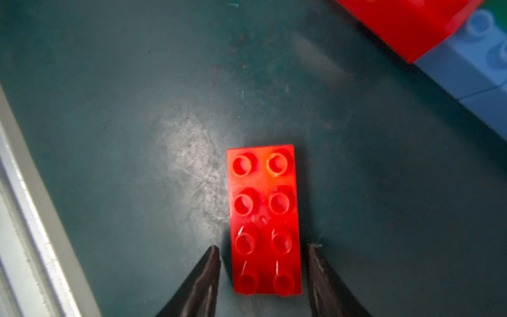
**Question:** Estimate how far the blue brick @ (465, 63) sits to the left or right of the gripper tips.
A: right by 9 cm
B: left by 9 cm
**Answer:** A

**Question:** vertical gripper-frame offset to the blue brick @ (465, 63)?
A: down by 9 cm
B: up by 9 cm
**Answer:** B

**Question:** How far forward of the tool tip is the blue brick @ (465, 63), along the tool axis? No need to be exact.
**Answer:** 2 cm

